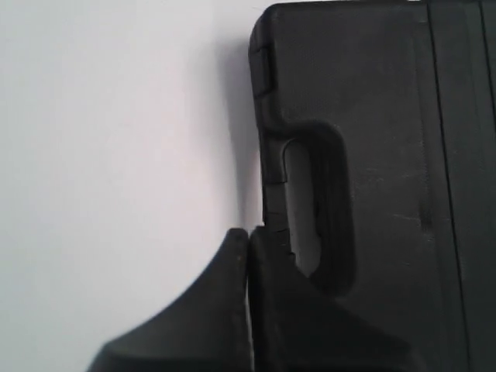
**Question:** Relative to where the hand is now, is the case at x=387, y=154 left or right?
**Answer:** Right

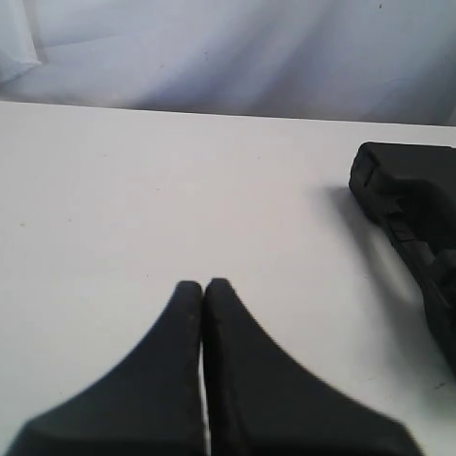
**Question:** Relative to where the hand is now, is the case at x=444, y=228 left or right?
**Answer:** Right

